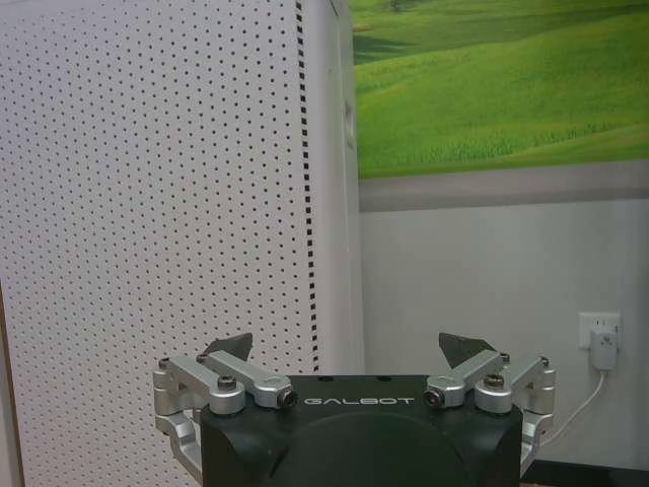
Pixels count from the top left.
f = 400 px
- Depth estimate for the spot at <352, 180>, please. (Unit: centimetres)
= 70.2
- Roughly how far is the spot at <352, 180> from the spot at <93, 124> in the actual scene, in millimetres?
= 403
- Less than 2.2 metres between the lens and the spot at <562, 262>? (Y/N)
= Y
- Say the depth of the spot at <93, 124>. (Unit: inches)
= 22.0
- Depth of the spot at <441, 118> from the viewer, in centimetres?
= 93.8
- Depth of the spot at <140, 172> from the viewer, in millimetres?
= 549
